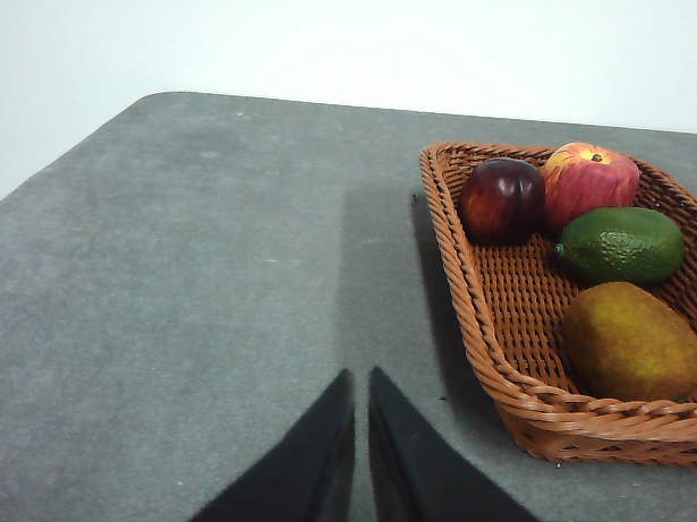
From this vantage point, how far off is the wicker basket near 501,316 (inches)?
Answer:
12.6
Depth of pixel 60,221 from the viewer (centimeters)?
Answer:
39.8
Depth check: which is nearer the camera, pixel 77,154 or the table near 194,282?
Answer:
table near 194,282
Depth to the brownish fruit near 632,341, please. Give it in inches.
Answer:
9.6
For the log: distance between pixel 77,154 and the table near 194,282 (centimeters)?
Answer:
25.4
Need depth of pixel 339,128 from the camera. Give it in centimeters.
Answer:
62.5
